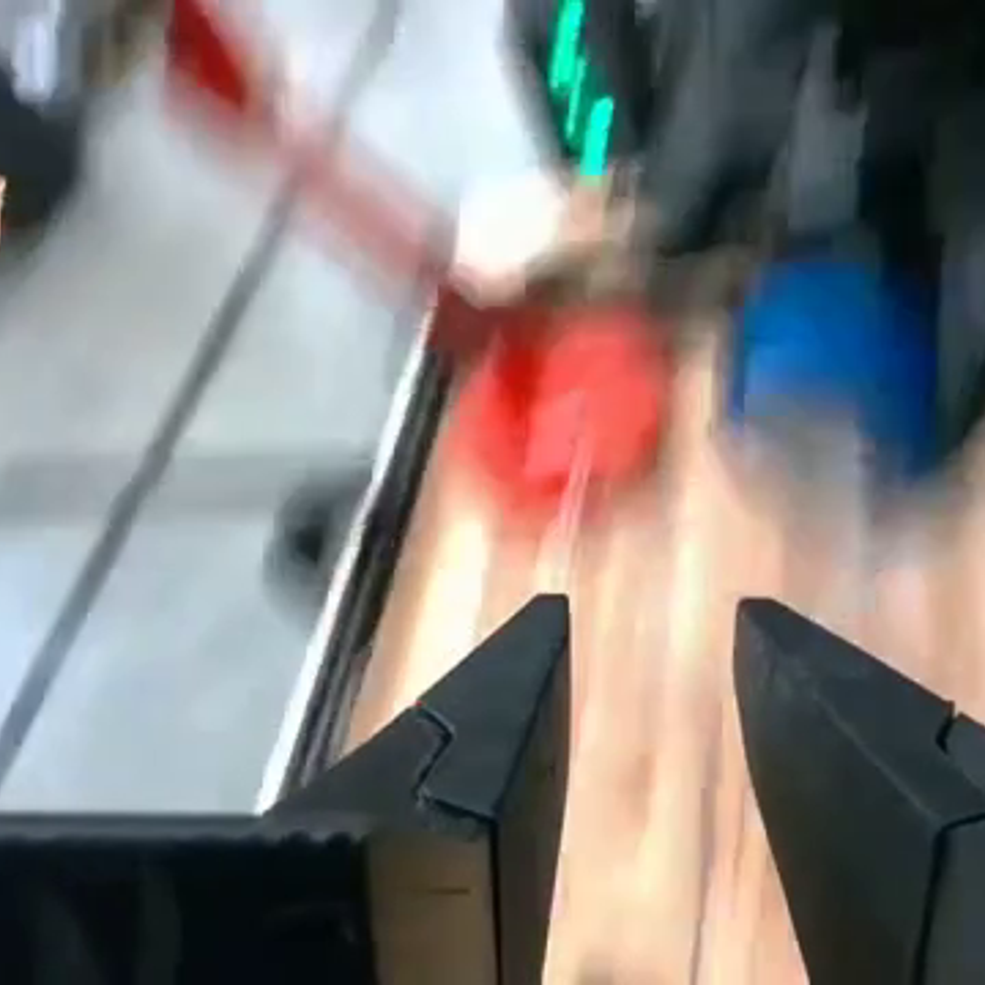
The blue tape roll located at (x=830, y=351) lies to the gripper's right.
The blue tape roll located at (x=830, y=351) has a depth from the camera of 22.1cm.
